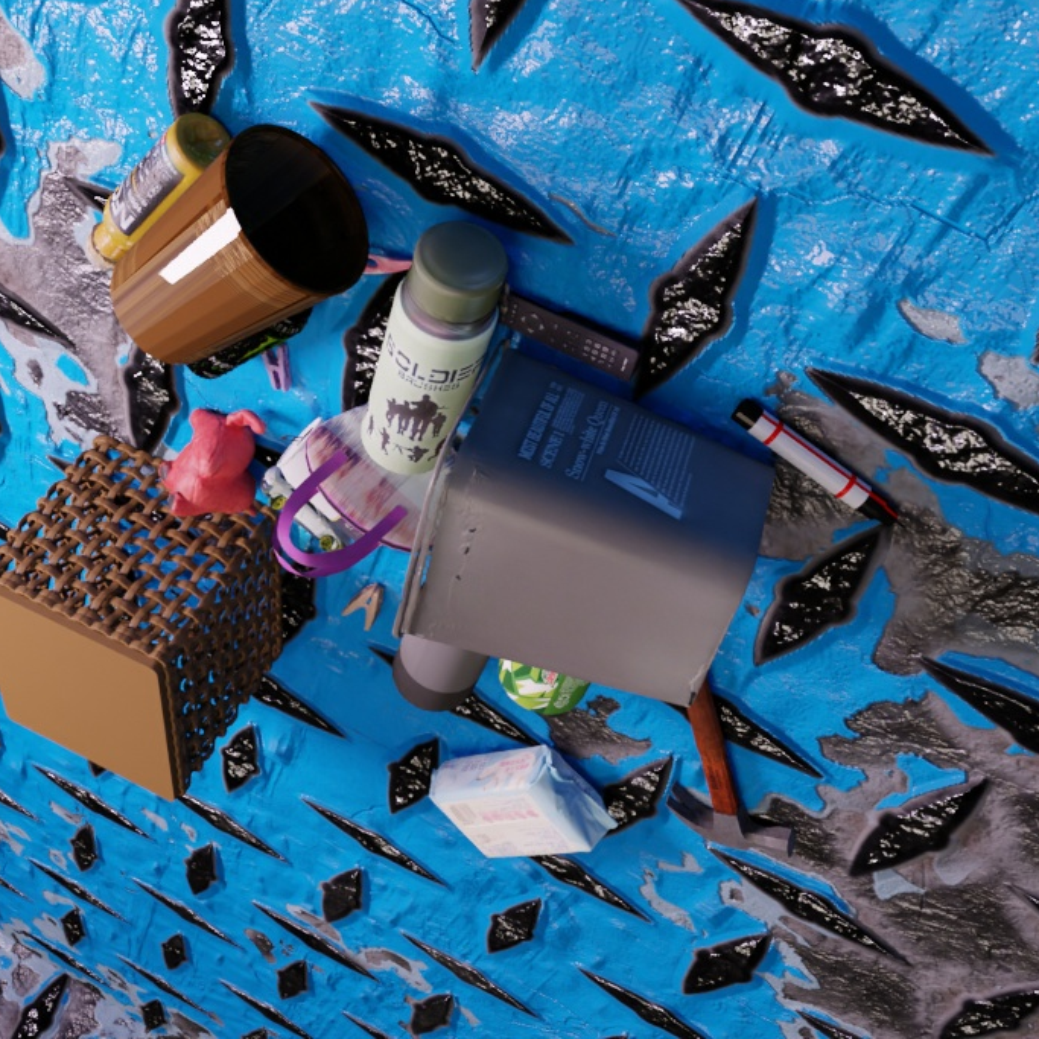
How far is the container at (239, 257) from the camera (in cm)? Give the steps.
Opposite edges: (336, 165), (148, 353)
True span across the line of sight ≈ 19.9 cm
Span in pixels = √((336 - 148)² + (353 - 165)²) = 266 px
Focal length ≈ 1400 px
Depth = focal length · true span / span in pixels = 1400 · 19.9 / 266 = 104.7 cm
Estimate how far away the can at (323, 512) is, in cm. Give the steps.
Opposite edges: (317, 419), (335, 549)
True span across the line of sight ≈ 11.6 cm
Span in pixels = √((335 - 317)² + (549 - 419)²) = 131 px
Depth = focal length · true span / span in pixels = 1400 · 11.6 / 131 = 124.0 cm
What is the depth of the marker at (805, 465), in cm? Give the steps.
Opposite edges: (737, 406), (893, 521)
True span across the line of sight ≈ 13.7 cm
Span in pixels = √((893 - 737)² + (521 - 406)²) = 194 px
Depth = focal length · true span / span in pixels = 1400 · 13.7 / 194 = 98.9 cm
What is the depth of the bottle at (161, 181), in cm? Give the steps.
Opposite edges: (216, 119), (90, 253)
True span across the line of sight ≈ 14.7 cm
Span in pixels = √((216 - 90)² + (253 - 119)²) = 184 px
Depth = focal length · true span / span in pixels = 1400 · 14.7 / 184 = 111.8 cm
